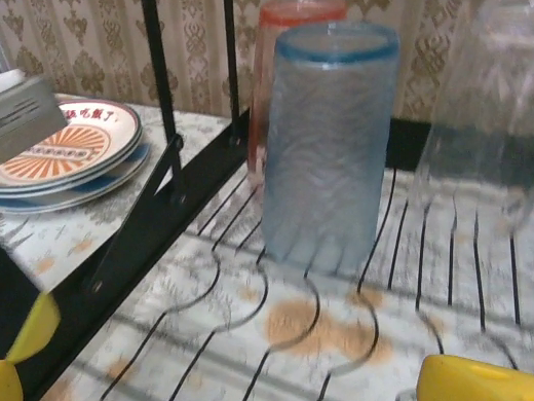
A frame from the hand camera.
<question>If you convert top-origin pixel y to y-up coordinates using y' = height - y, which has the larger y', the blue-rimmed tumbler @ column 330, row 144 or the pink-rimmed tumbler @ column 299, row 12?</question>
<answer>The pink-rimmed tumbler</answer>
<question>Annotating this image, I draw a line starting at the pink-rimmed tumbler @ column 299, row 12 and ending at the gripper. Does it head right or left?</question>
<answer>Left</answer>
<question>From the wrist camera's view, on which side of the gripper, left or right, could another object sit without sharing the pink-rimmed tumbler @ column 299, row 12's side?</question>
<answer>Left</answer>
